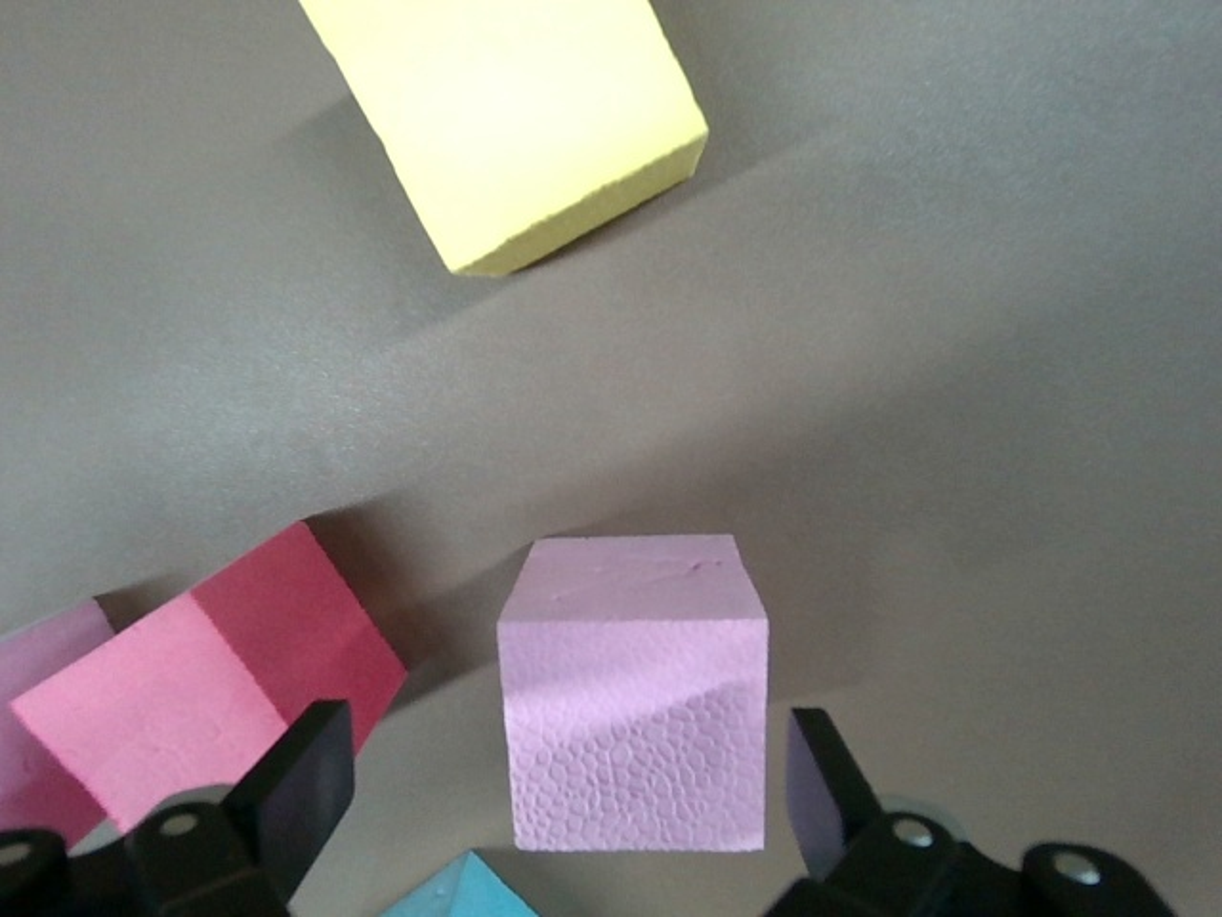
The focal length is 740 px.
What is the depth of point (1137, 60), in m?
0.189
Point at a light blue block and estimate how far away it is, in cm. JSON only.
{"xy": [464, 889], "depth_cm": 24.0}
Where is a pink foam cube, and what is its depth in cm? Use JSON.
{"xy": [172, 707], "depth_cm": 18.0}
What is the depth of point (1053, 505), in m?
0.216
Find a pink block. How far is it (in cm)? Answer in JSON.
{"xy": [634, 639], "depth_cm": 16.5}
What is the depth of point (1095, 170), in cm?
19.6
